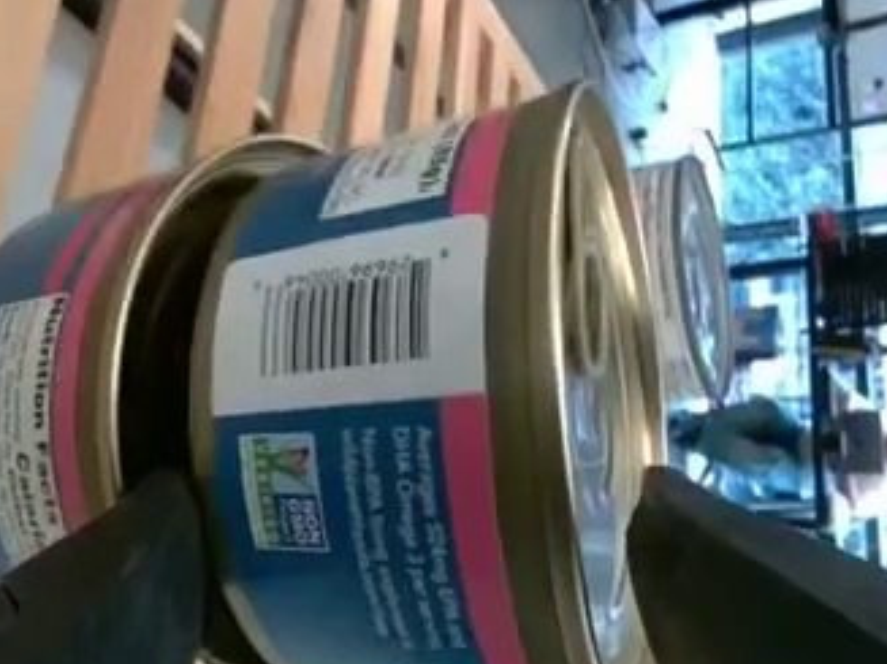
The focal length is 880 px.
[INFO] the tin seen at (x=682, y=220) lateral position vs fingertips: 104 mm to the right
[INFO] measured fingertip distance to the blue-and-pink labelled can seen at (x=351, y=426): 20 mm
